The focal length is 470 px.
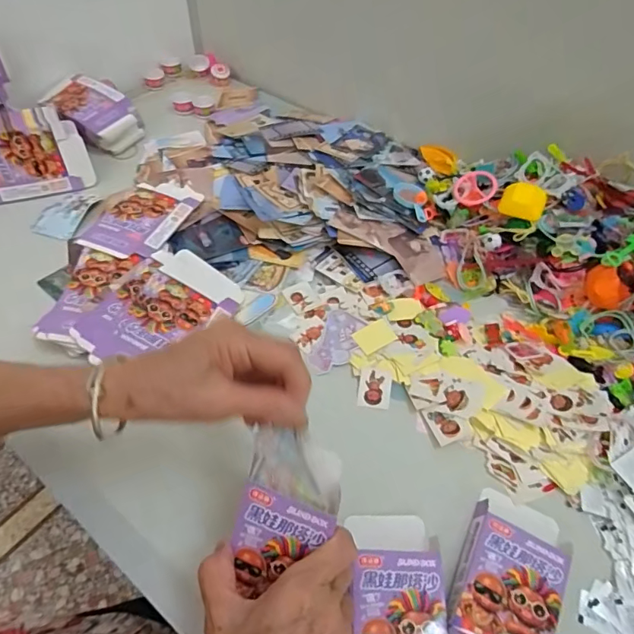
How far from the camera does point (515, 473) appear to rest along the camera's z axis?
1.340ft

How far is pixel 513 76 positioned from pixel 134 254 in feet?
1.785

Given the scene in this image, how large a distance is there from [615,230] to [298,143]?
1.385 ft

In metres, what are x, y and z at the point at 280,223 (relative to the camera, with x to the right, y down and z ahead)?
(-0.044, -0.111, 0.555)

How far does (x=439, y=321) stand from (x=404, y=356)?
0.062 metres

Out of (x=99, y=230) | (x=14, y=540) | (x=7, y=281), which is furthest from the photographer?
(x=14, y=540)

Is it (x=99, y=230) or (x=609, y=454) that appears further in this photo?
(x=99, y=230)

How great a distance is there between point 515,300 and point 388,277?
149 millimetres

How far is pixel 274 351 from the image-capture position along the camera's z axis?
0.287 meters

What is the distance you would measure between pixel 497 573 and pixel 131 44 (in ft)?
3.058

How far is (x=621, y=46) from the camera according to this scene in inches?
23.43

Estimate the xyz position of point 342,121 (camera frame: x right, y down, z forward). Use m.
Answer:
(0.040, -0.308, 0.736)

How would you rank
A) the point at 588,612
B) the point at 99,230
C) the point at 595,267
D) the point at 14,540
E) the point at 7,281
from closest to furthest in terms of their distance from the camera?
1. the point at 588,612
2. the point at 595,267
3. the point at 99,230
4. the point at 7,281
5. the point at 14,540

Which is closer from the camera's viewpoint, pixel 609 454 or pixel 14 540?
pixel 609 454

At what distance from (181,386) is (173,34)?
0.788 metres

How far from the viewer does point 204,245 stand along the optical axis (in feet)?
1.846

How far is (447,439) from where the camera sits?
1.378ft

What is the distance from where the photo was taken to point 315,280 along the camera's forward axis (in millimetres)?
547

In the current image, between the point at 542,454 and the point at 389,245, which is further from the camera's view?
the point at 389,245

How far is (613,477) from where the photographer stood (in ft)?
1.301

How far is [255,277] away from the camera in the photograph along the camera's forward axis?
1.774 ft

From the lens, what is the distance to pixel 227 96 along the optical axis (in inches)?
32.11

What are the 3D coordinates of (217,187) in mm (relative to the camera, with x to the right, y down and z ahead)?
(-132, -171, 617)
